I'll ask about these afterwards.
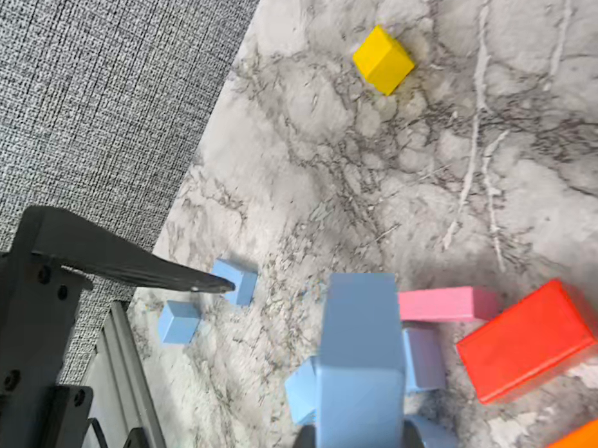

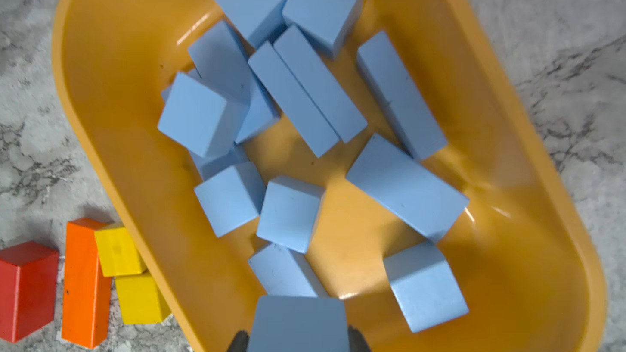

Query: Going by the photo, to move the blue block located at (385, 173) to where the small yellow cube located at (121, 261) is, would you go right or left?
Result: Left.
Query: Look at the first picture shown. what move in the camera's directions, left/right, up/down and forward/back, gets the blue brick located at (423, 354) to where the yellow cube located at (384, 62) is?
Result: Left 0.7in; up 7.0in; forward 3.0in.
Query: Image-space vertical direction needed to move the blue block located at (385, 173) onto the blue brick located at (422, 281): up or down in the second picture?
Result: Down.
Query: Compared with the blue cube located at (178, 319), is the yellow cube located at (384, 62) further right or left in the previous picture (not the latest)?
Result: Right.
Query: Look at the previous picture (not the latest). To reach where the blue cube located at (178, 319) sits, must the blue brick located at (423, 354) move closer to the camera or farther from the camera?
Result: Farther.
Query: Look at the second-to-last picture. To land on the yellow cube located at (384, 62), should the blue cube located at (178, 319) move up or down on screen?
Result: Up.
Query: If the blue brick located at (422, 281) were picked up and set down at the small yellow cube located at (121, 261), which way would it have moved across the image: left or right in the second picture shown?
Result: Left.
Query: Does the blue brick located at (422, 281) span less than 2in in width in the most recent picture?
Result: Yes.
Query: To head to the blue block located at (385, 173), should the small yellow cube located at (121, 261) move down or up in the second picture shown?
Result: Up.
